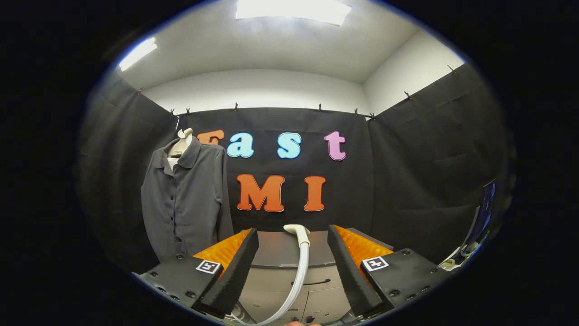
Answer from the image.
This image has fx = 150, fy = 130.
- What's the distance to the pale mannequin torso seen at (x=182, y=141) from the camera position? Round it. Reply in plain English.
- Looks like 0.5 meters.
- What's the distance to the dark grey button-up shirt seen at (x=185, y=199) from the camera position? Round it. Reply in plain English.
- Looks like 0.5 meters.
- What's the distance to the point at (x=296, y=146) from the camera position? Round it. Reply in plain English.
- Looks like 1.3 meters.
- What's the distance to the point at (x=283, y=165) from the camera position? Round it. Reply in plain English.
- Looks like 1.3 meters.
- What's the distance to the grey cabinet seen at (x=289, y=271) from the camera position? Round it. Reply in plain English.
- Looks like 0.3 meters.
- What's the distance to the point at (x=349, y=101) from the camera position? Round it. Reply in plain English.
- Looks like 2.1 meters.
- Find the depth of the point at (x=187, y=127). Round it. Reply in plain English.
- I'd estimate 1.2 meters.
- Can you tell how far the point at (x=382, y=101) is from the camera? Round it. Reply in plain English.
- I'd estimate 1.8 meters.
